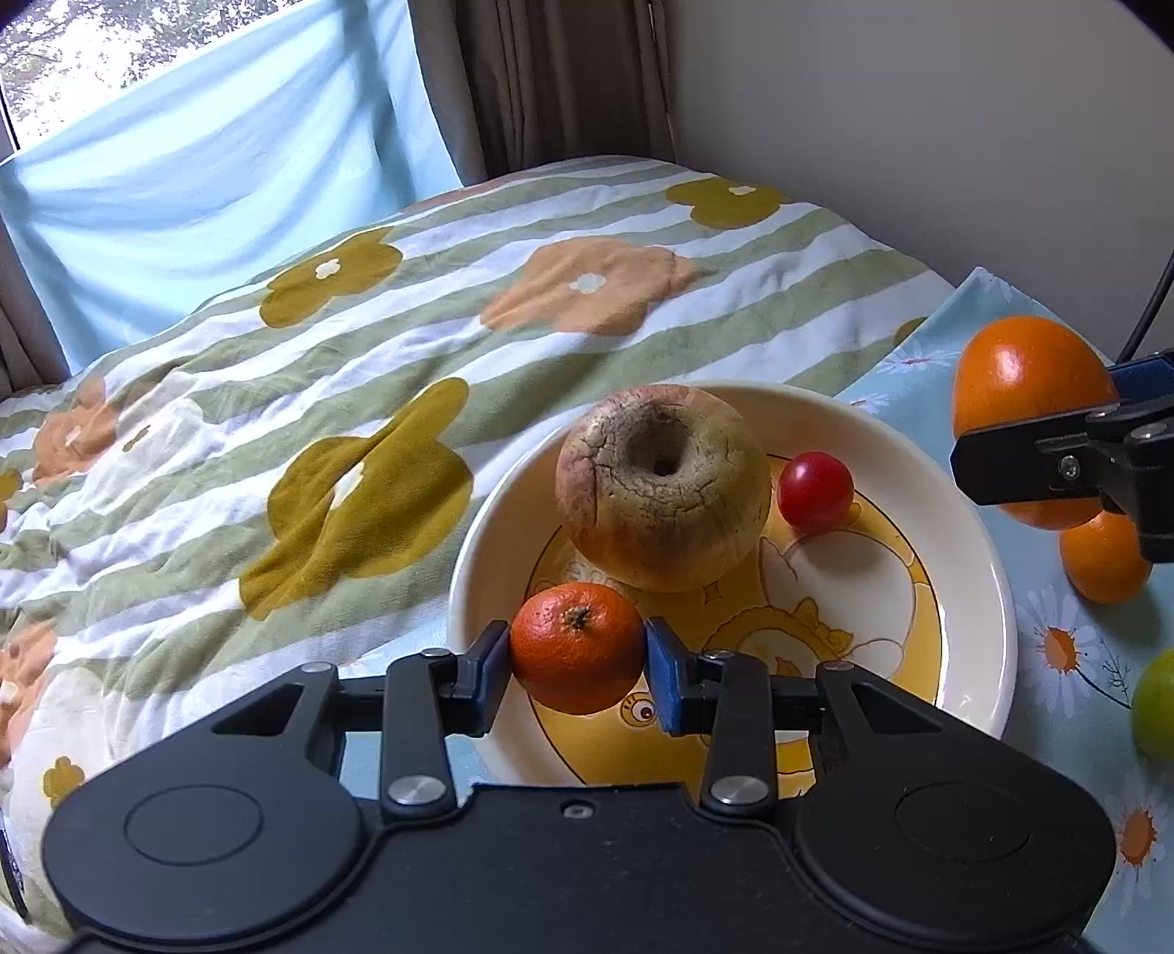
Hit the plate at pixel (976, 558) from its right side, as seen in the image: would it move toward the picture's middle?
yes

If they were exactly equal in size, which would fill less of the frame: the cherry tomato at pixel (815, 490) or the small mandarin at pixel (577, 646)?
the cherry tomato

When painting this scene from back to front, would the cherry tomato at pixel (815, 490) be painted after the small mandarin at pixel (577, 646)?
no

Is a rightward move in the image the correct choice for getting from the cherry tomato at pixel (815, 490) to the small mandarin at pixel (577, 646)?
no

